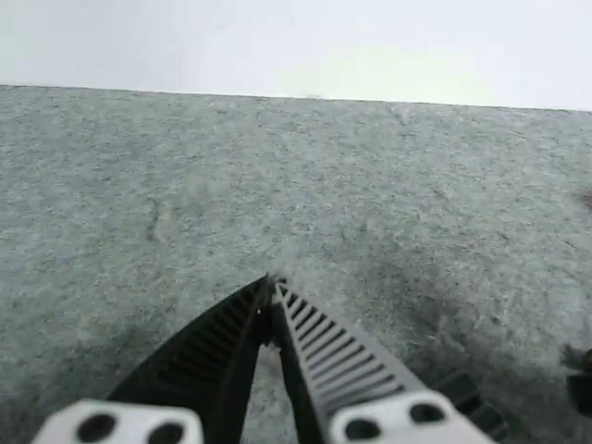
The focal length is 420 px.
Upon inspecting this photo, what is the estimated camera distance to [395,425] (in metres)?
0.07

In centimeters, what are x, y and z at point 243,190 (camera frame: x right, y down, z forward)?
(-4.0, -2.5, 31.9)

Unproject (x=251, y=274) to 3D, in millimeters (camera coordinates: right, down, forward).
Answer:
(-28, 31, 256)

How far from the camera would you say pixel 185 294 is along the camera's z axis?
242mm

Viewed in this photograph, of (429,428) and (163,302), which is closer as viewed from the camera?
(429,428)

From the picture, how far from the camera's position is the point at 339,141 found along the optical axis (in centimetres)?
38.0

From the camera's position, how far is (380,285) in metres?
0.26

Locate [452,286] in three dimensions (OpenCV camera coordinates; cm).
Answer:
(9.5, 3.8, 25.5)

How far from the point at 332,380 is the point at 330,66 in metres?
0.39

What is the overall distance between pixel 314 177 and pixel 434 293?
135 mm

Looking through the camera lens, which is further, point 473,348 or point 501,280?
point 501,280

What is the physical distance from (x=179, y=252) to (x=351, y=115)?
0.775ft

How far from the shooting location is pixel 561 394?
0.21 meters

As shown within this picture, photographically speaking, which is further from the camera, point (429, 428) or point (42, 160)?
point (42, 160)

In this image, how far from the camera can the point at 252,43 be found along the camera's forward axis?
0.41 m

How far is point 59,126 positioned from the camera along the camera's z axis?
0.37m

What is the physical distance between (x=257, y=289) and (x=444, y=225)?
8.25 inches

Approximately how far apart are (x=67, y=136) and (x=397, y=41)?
31.6 cm

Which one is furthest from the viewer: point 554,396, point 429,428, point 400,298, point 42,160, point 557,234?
point 42,160

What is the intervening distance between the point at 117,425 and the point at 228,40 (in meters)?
0.40

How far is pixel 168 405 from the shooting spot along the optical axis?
8.0 centimetres

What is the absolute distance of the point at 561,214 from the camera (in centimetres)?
31.7

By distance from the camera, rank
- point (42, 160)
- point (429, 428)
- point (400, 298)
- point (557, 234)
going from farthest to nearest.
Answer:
point (42, 160) → point (557, 234) → point (400, 298) → point (429, 428)
